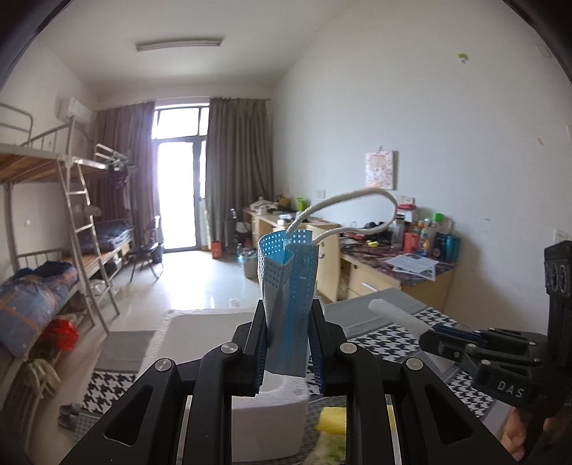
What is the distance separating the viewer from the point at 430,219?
115.0 cm

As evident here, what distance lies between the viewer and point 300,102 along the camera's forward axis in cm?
251.4

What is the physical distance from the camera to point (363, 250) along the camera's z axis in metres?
1.210

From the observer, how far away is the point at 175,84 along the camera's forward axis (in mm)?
2647

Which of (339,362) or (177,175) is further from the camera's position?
(177,175)

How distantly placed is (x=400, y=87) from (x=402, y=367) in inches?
70.58

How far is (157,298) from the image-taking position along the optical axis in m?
2.023

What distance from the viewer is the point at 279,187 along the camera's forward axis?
353.5 centimetres

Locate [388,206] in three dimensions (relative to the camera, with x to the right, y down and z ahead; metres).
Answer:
(0.755, -0.319, 1.509)

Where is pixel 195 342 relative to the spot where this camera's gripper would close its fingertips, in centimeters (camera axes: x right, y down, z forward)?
(-13.8, 10.3, 15.5)

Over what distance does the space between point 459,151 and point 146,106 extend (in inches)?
166.53

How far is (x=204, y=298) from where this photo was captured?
84.83 inches

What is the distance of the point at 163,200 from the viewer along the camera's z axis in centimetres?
329.9

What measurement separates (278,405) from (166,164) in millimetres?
4003

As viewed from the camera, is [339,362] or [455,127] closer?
[339,362]

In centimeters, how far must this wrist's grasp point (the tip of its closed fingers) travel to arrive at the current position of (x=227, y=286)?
246.6

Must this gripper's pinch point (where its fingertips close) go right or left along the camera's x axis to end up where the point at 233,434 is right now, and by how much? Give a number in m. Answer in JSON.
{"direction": "left", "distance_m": 0.054}

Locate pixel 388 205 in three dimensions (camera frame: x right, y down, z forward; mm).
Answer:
(752, -327, 1508)

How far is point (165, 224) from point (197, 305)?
2137 millimetres

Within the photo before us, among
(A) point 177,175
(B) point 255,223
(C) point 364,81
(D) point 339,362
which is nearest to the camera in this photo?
(D) point 339,362

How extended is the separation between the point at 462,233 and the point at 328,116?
1.786m

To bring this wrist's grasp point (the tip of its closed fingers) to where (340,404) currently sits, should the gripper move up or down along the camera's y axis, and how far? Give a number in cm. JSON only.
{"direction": "down", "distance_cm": 22.8}

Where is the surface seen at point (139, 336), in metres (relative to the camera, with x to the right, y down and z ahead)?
(-0.373, 0.218, 0.429)

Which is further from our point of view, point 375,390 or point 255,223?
point 255,223

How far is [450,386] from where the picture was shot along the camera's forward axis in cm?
28.0

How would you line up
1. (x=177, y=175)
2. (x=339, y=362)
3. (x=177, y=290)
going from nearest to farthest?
(x=339, y=362) → (x=177, y=290) → (x=177, y=175)

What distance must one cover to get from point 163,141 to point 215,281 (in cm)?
262.6
